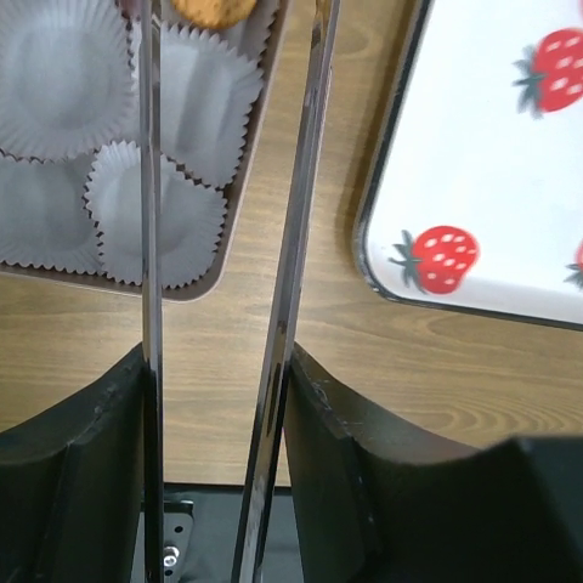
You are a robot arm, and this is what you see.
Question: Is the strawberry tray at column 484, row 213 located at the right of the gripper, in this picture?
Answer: yes

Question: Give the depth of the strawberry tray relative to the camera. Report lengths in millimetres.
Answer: 310

